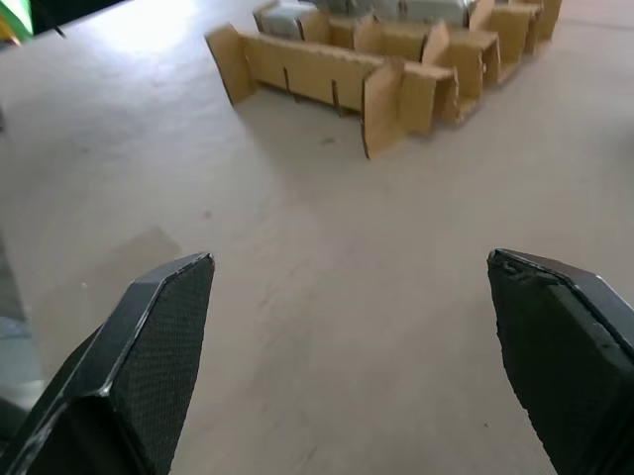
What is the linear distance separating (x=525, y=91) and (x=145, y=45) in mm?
386

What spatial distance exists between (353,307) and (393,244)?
1.37 inches

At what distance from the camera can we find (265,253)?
0.178 meters

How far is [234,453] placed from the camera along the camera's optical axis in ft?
0.390

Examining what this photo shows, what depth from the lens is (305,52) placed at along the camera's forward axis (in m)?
0.242

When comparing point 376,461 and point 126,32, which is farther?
point 126,32

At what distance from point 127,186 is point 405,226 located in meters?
0.172

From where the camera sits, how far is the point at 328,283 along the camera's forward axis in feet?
0.523

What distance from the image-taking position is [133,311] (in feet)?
0.221

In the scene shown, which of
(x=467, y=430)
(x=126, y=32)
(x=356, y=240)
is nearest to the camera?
(x=467, y=430)

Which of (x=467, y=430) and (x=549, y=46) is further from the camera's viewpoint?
(x=549, y=46)

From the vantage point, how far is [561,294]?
0.232 ft

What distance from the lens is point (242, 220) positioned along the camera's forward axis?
7.78 inches

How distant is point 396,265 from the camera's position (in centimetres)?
15.8

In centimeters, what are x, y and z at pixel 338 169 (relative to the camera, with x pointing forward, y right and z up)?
(21.0, 1.4, 3.6)

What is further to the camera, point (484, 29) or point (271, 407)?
point (484, 29)

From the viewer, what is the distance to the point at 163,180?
0.779 ft

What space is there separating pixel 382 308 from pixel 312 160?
10.6cm

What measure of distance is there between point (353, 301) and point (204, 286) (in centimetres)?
7.1

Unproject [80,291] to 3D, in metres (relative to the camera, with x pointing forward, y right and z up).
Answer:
(0.186, -0.111, -0.027)

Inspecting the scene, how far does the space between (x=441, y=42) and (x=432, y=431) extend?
196mm

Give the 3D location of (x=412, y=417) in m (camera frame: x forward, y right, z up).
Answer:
(0.114, 0.030, -0.054)

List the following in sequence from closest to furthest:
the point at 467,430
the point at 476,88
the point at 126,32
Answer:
the point at 467,430, the point at 476,88, the point at 126,32
